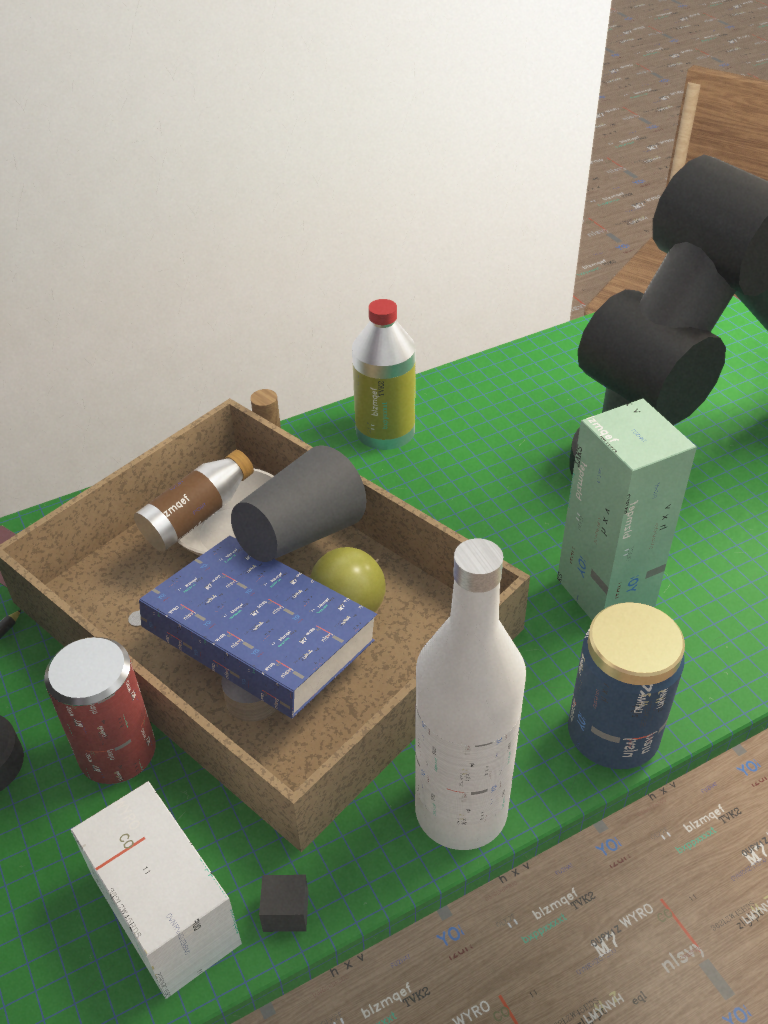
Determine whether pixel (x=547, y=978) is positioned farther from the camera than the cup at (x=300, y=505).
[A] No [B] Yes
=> [B]
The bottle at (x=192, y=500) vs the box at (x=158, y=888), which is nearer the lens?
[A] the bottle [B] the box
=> [B]
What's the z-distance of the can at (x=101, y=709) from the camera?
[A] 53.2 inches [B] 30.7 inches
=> [B]
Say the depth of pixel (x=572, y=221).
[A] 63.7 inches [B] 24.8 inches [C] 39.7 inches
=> [A]
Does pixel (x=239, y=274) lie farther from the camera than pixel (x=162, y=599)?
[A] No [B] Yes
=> [B]
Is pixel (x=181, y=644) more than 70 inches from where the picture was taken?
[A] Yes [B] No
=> [B]
